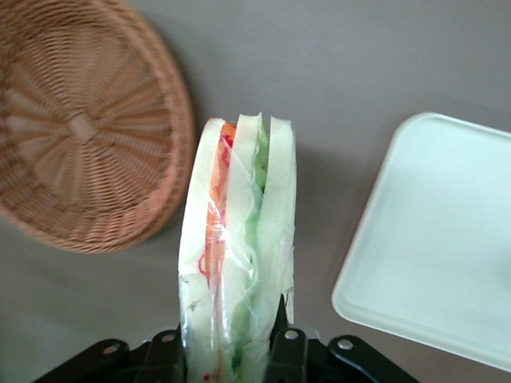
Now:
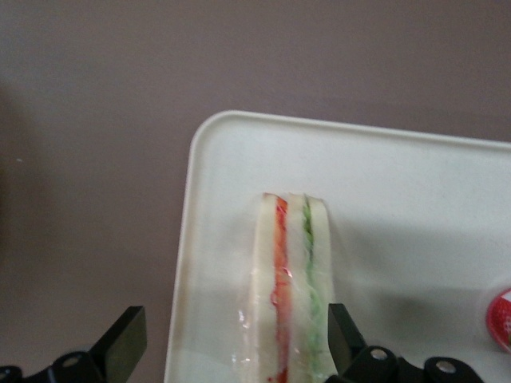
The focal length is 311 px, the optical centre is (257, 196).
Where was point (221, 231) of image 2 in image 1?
[397, 196]
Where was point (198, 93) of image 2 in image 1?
[404, 90]
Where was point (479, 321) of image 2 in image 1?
out of view
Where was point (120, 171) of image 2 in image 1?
[323, 142]
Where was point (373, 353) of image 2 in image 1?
on the gripper
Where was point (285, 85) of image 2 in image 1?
[477, 95]
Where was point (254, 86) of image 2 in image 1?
[452, 92]
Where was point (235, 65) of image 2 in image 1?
[441, 73]
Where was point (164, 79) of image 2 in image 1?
[378, 74]
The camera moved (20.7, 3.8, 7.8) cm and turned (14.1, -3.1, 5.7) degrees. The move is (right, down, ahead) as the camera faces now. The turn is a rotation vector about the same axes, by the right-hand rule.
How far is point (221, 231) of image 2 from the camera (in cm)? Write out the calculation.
In image 1: (397, 196)
Lens distortion: small
Corrected for the turn = (397, 196) rotated by (-14.1, 3.1, -5.7) degrees = (425, 259)
Parallax in x = 425 − 221 = 204 px
Pixels from centre = 425 − 257 = 168 px
Depth = (focal length × move right − pixels from centre × move ahead) / parallax = (311 × 20.7 − 168 × 7.8) / 204 = (6437.7 − 1310.4) / 204 = 5127.3 / 204 = 25.1 cm
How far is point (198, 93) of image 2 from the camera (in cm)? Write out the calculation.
In image 1: (404, 90)
Lens distortion: small
Corrected for the turn = (404, 90) rotated by (-14.1, 3.1, -5.7) degrees = (409, 154)
Parallax in x = 409 − 198 = 211 px
Pixels from centre = 409 − 257 = 152 px
Depth = (focal length × move right − pixels from centre × move ahead) / parallax = (311 × 20.7 − 152 × 7.8) / 211 = (6437.7 − 1185.6) / 211 = 5252.1 / 211 = 24.9 cm
